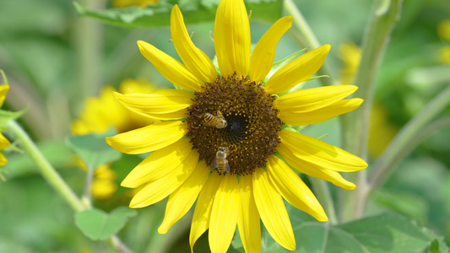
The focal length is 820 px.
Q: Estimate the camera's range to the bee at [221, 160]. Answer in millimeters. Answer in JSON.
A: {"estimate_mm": 423}
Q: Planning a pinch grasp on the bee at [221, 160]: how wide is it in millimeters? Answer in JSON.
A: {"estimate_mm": 7}
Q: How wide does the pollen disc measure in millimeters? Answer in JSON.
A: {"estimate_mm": 49}
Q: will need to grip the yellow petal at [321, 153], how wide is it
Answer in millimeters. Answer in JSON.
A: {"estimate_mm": 12}
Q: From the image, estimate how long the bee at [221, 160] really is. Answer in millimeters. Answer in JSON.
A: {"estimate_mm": 13}
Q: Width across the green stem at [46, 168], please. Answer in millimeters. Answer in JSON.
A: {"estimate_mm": 7}
